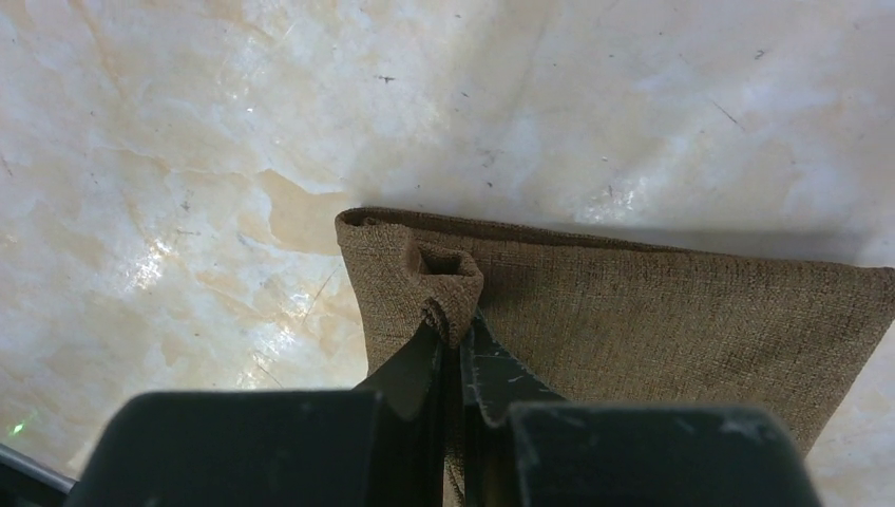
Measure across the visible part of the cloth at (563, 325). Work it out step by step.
True size ≈ 16.9 cm
Opposite edges: (358, 301), (864, 362)
Size in pixels = sqrt((864 - 358)^2 + (362 - 301)^2) = 510 px
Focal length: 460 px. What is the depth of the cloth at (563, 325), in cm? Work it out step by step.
Depth = focal length * true size / size in pixels = 460 * 16.9 / 510 = 15.2 cm
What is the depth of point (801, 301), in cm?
14.2
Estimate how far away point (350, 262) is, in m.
0.150
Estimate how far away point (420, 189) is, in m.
0.150
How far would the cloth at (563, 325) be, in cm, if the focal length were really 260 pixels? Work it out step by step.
Depth = focal length * true size / size in pixels = 260 * 16.9 / 510 = 8.6 cm
